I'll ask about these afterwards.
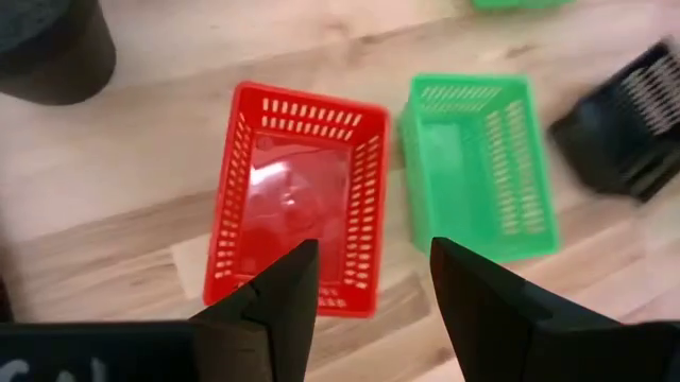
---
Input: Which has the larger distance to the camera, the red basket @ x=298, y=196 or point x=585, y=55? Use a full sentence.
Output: For the red basket @ x=298, y=196 versus point x=585, y=55, the deeper object is point x=585, y=55.
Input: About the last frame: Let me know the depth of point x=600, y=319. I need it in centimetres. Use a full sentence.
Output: Point x=600, y=319 has a depth from the camera of 5.9 cm.
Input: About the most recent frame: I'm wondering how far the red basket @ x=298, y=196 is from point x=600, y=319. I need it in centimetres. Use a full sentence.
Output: distance from point x=600, y=319 to the red basket @ x=298, y=196 is roughly 25.1 cm
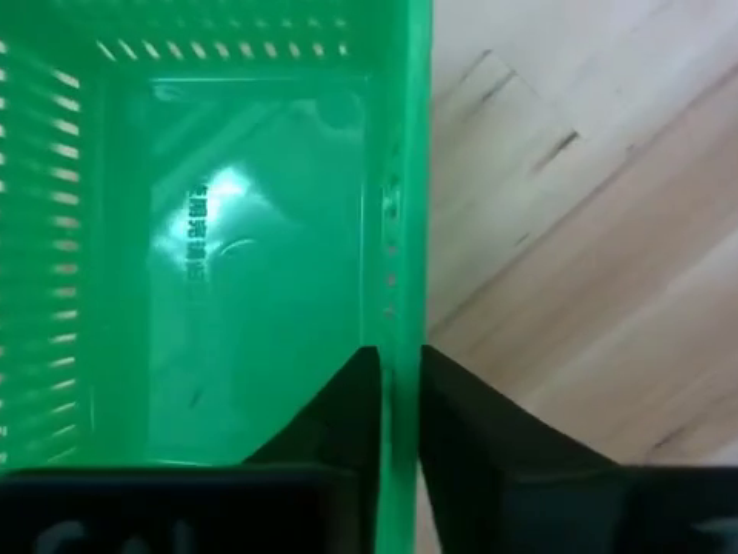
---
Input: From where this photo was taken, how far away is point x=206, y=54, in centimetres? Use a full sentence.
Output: The range from the camera to point x=206, y=54 is 16.0 cm.
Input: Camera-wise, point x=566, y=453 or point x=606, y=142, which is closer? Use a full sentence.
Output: In the depth comparison of point x=566, y=453 and point x=606, y=142, the closer one is point x=566, y=453.
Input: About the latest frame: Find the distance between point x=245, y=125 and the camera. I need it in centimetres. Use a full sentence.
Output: The depth of point x=245, y=125 is 16.5 cm.
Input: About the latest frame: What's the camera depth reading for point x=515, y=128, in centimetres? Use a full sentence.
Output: The picture puts point x=515, y=128 at a depth of 15.4 cm.
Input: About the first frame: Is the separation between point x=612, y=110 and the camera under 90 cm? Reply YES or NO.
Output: YES
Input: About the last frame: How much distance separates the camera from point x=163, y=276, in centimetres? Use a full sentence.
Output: Point x=163, y=276 lies at roughly 17.0 cm from the camera.
